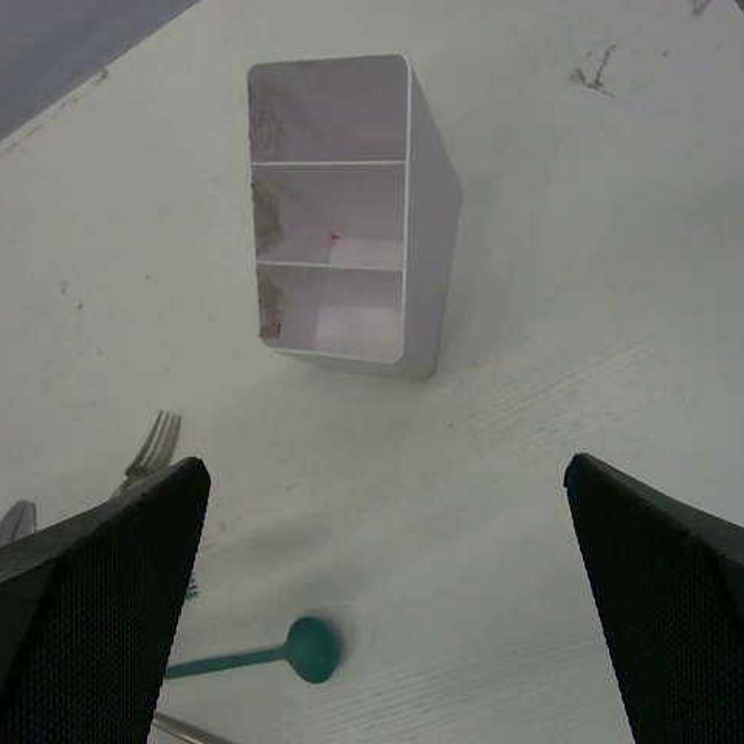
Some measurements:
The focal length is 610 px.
How far must the arm move sideways so the gripper is aligned with the teal spoon at (313, 650)?
Answer: Left: 5.0 centimeters.
Should you shift left or right to be lined up with the white box at (355, 185)?
Answer: Left.
how far ahead along the gripper direction is the white box at (355, 185)
Answer: Approx. 22.6 centimeters.
How far does the teal spoon at (313, 650) lie from the point of view of this shot?
Answer: Approx. 38.9 centimeters.
